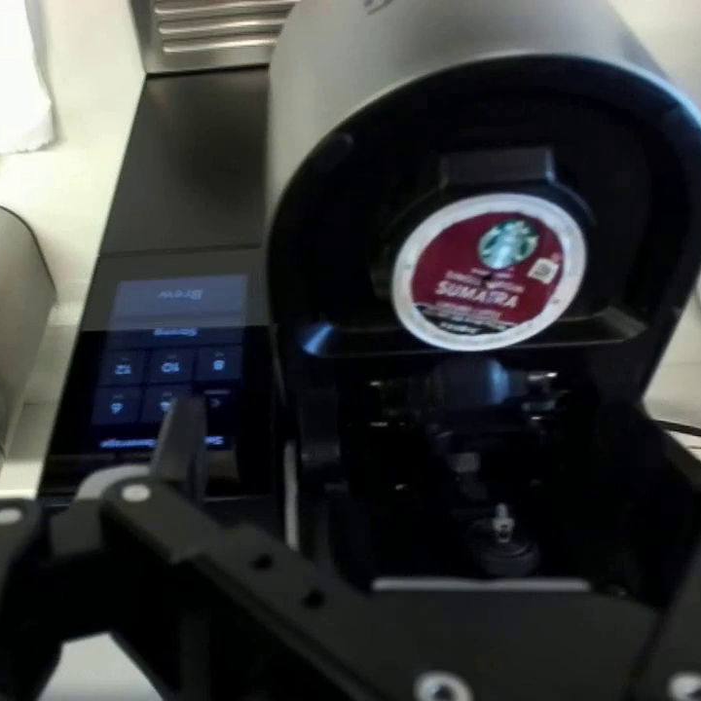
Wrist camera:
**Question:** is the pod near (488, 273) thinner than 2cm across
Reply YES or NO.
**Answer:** NO.

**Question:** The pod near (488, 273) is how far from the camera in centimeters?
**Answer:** 18.9cm.

